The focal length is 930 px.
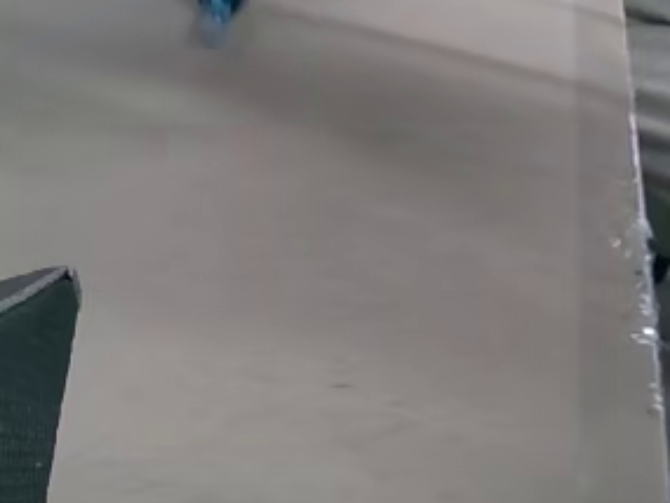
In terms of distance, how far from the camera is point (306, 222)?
0.932 ft

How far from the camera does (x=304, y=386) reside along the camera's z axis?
0.24 metres

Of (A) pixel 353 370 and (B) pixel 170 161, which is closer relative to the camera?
(A) pixel 353 370

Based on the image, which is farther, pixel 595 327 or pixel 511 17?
pixel 511 17

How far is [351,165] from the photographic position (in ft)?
1.01

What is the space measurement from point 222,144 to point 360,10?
0.366ft

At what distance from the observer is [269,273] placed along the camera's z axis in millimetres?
266

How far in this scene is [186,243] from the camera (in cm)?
27.0

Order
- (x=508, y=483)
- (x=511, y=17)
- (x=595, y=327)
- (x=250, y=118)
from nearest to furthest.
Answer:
(x=508, y=483) < (x=595, y=327) < (x=250, y=118) < (x=511, y=17)

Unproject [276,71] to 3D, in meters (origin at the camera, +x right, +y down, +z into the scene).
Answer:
(-0.022, -0.066, 0.343)

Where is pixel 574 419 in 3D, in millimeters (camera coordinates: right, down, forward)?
(61, 43, 242)

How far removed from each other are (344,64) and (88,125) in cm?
10.1

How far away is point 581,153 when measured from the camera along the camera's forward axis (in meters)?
0.33

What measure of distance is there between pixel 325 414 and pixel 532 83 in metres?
0.18

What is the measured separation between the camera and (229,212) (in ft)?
0.93

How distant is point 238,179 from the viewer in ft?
0.96

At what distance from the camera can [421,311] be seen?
0.862 feet

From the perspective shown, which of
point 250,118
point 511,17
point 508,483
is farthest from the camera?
point 511,17

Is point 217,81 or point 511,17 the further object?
point 511,17

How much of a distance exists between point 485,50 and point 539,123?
50 millimetres

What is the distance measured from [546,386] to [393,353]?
0.04 meters

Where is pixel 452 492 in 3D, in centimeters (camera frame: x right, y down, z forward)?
(2.7, 5.7, 22.1)

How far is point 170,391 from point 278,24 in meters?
0.18
